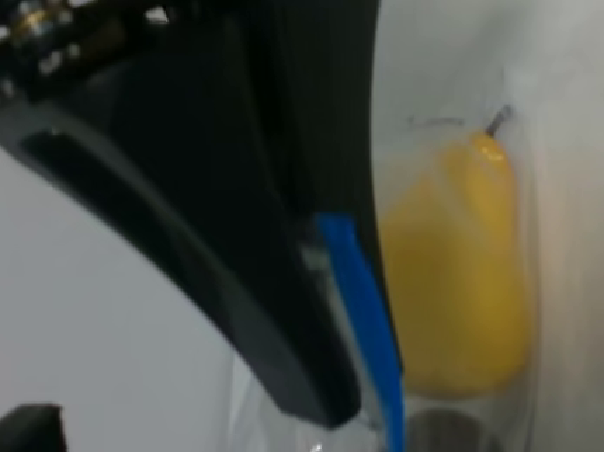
Find a yellow fruit and give the pixel.
(x=458, y=268)
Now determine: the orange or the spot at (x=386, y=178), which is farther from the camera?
orange not found
Find the depth of the spot at (x=474, y=270). Use cm. Leave out the unit.
24.5
the spot at (x=502, y=124) vs the spot at (x=379, y=396), which is further away
spot at (x=502, y=124)
